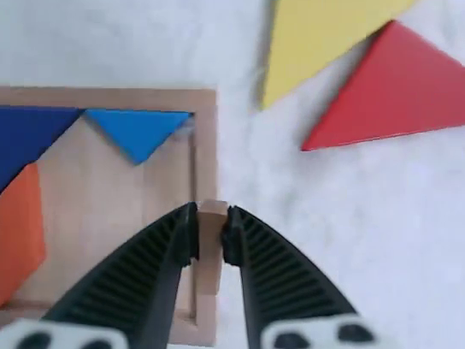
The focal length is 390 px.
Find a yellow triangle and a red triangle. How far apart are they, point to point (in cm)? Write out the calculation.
Yellow triangle: at (326, 14), depth ≈ 17.0 cm
Red triangle: at (400, 91), depth ≈ 17.0 cm
Offset across the image ≈ 4.6 cm
Depth offset = 17.0 - 17.0 = 0.0 cm
Total distance = √(offset across the image² + depth offset²) = √(4.6² + 0.0²) = 4.6 cm
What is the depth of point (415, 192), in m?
0.18
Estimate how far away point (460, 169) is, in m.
0.18
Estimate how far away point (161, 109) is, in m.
0.18
